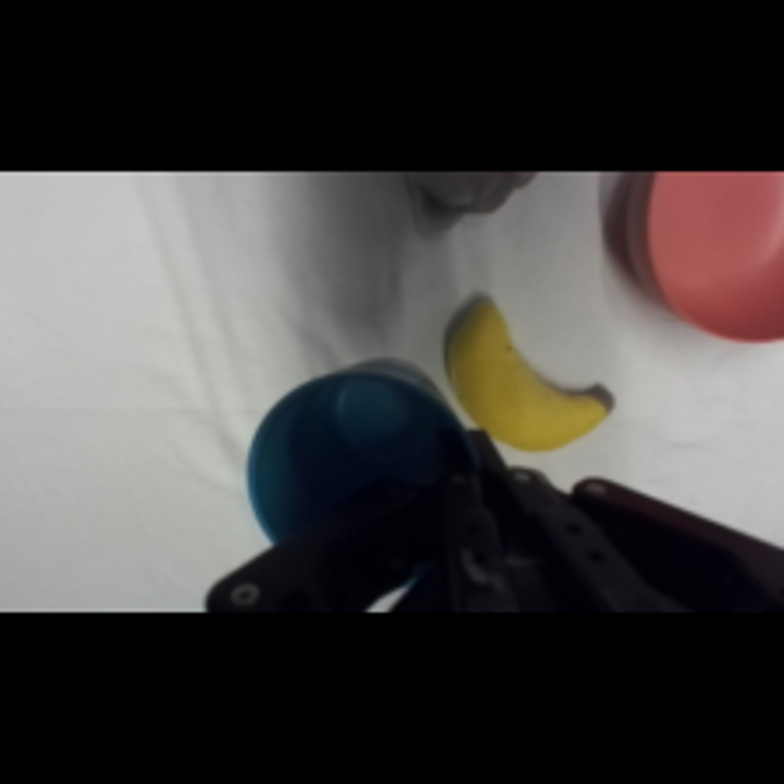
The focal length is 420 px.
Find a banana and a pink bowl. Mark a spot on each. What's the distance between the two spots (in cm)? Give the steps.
Banana: at (498, 390), depth ≈ 29.6 cm
Pink bowl: at (708, 243), depth ≈ 30.5 cm
Difference in the image plane ≈ 18.7 cm
Depth difference = 30.5 - 29.6 = 0.9 cm
Total distance = sqrt(difference in the image plane^2 + depth difference^2) = sqrt(18.7^2 + 0.9^2) = 18.7 cm
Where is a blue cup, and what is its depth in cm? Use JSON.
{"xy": [334, 439], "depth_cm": 18.9}
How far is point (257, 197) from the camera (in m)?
0.288
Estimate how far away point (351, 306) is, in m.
0.313
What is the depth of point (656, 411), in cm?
35.0
